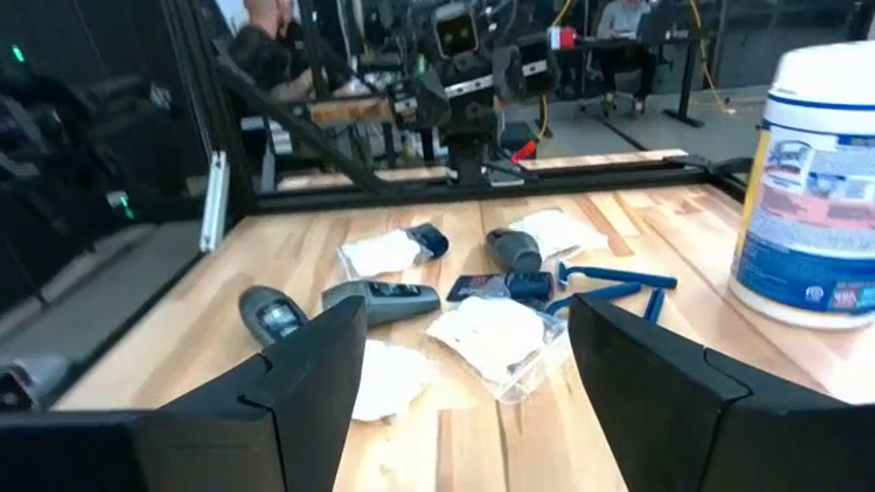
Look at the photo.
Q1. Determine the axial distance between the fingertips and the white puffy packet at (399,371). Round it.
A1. approximately 21 centimeters

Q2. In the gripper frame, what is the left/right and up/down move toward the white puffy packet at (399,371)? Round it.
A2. left by 4 centimeters, then down by 17 centimeters

